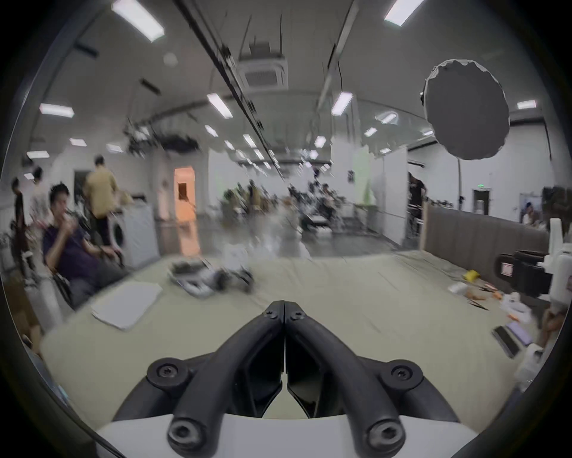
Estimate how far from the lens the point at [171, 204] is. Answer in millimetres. approx. 6087 mm
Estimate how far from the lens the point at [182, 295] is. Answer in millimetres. approx. 597 mm
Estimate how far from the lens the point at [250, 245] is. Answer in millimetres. approx. 3052 mm
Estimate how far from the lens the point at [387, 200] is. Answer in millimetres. approx. 3010 mm
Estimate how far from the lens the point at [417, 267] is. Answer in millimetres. approx. 782 mm
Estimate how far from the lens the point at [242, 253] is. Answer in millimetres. approx. 730 mm
